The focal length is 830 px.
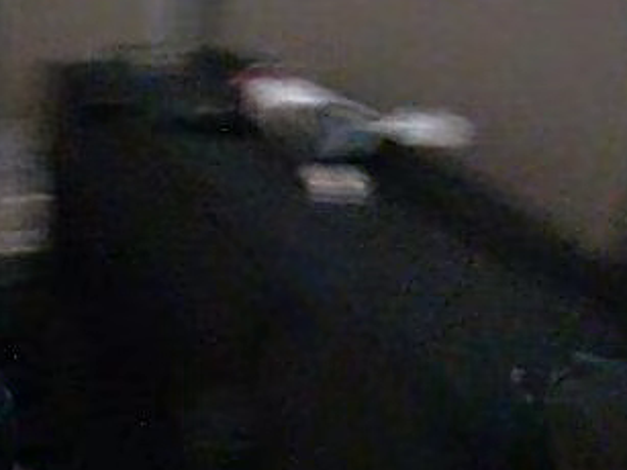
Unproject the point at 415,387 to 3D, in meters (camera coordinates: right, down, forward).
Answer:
(0.055, 0.083, 0.452)

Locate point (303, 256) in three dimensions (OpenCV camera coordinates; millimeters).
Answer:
(-7, 14, 532)

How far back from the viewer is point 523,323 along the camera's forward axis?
19.51 inches

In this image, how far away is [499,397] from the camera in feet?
1.455

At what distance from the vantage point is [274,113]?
68.6 cm

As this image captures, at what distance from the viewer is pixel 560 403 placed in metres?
0.099

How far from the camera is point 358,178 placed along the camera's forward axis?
649 mm

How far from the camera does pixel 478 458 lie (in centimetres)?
43.6

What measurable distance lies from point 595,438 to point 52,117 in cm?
84.7

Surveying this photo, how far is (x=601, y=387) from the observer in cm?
9.4

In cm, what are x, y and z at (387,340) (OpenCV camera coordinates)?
(4.1, 6.0, 47.0)

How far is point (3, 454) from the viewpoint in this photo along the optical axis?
0.287 feet

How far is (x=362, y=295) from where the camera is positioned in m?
0.500
